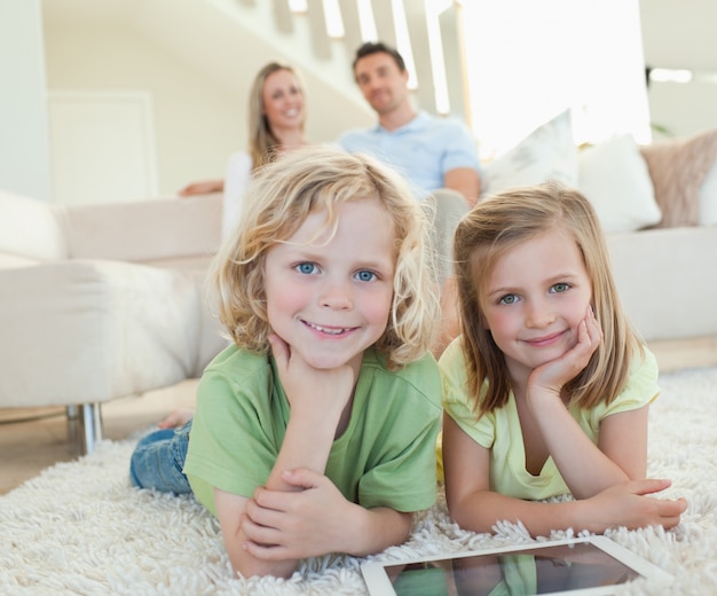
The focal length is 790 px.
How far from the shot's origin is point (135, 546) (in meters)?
0.91

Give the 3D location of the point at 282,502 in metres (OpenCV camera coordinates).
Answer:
(-0.07, 0.19, 0.74)

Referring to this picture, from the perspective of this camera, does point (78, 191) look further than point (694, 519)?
Yes

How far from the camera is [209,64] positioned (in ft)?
18.7

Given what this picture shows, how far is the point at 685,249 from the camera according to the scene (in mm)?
2309

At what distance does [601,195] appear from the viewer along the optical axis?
8.02 feet

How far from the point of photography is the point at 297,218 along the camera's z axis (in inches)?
31.6

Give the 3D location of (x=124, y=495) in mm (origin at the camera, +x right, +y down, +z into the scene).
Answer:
(-357, 301, 1199)

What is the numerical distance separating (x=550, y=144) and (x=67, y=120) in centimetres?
446

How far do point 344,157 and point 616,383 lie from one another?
1.38ft

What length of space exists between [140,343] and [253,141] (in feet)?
3.79

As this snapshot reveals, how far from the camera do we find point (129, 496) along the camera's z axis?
1.19m

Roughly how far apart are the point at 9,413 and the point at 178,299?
0.82 meters

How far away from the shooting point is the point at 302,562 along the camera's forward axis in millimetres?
818

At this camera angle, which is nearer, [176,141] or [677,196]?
[677,196]

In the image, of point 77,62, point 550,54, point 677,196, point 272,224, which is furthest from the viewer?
point 77,62

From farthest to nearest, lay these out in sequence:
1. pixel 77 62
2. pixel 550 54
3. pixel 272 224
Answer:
pixel 77 62 → pixel 550 54 → pixel 272 224

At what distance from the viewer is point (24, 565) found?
33.5 inches

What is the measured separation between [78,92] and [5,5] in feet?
9.45

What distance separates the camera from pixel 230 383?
2.71ft

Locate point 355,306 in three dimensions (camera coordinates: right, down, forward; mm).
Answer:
(-3, 9, 783)

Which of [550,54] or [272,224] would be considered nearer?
[272,224]

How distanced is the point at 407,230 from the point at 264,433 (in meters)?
0.27
